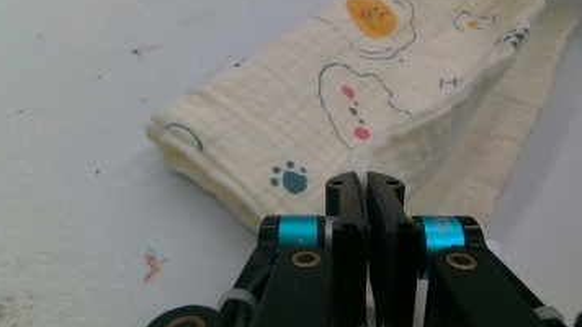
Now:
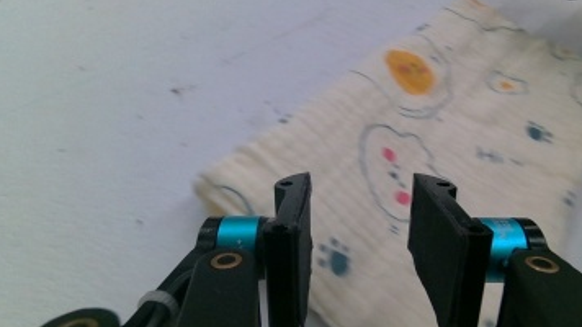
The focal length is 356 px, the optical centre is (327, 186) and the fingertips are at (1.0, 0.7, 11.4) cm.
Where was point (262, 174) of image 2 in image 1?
[212, 109]
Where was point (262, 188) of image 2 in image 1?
[211, 121]
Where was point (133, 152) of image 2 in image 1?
[92, 110]
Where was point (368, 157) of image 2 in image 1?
[326, 92]
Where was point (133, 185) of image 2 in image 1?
[92, 139]
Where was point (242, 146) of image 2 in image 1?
[195, 89]
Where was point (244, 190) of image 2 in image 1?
[192, 124]
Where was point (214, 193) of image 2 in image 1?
[166, 133]
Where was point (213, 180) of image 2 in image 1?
[163, 120]
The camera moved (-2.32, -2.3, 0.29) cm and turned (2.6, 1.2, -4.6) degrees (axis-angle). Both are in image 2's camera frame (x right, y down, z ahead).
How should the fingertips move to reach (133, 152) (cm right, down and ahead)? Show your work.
In image 1: (92, 110)
Lens distortion: small
Corrected for the turn = (92, 110) rotated by (-2.6, -1.2, 4.6) degrees = (90, 107)
Shift in y = 107 - 152 = -45 px
Pixels from centre = 107 - 186 = -79 px
Depth = (focal length · move down - pixels from centre · move ahead) / shift = (356 · (-2.3) - (-79) · 0.29) / (-45) = (-818.8 - (-22.91)) / (-45) = -795.89 / (-45) = 17.7 cm
Right of the camera = (x - centre x) · depth / focal length = (133 - 327) · 17.7 / 356 = -9.6 cm
Down from the camera = (y - centre y) · depth / focal length = (152 - 186) · 17.7 / 356 = -1.7 cm
Offset = (right, down, depth) - fingertips = (-9.6, -1.7, 17.7) - (1.0, 0.7, 11.4) = (-10.6, -2.4, 6.3) cm
Would the fingertips close on that exact spot? no
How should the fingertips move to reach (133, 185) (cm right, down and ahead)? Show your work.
In image 1: (92, 139)
Lens distortion: small
Corrected for the turn = (92, 139) rotated by (-2.6, -1.2, 4.6) degrees = (87, 136)
Shift in y = 136 - 185 = -49 px
Pixels from centre = 136 - 186 = -50 px
Depth = (focal length · move down - pixels from centre · move ahead) / shift = (356 · (-2.3) - (-50) · 0.29) / (-49) = (-818.8 - (-14.5)) / (-49) = -804.3 / (-49) = 16.4 cm
Right of the camera = (x - centre x) · depth / focal length = (133 - 327) · 16.4 / 356 = -8.9 cm
Down from the camera = (y - centre y) · depth / focal length = (185 - 186) · 16.4 / 356 = 0.0 cm
Offset = (right, down, depth) - fingertips = (-8.9, 0.0, 16.4) - (1.0, 0.7, 11.4) = (-9.9, -0.7, 5.0) cm
Would the fingertips close on that exact spot? no
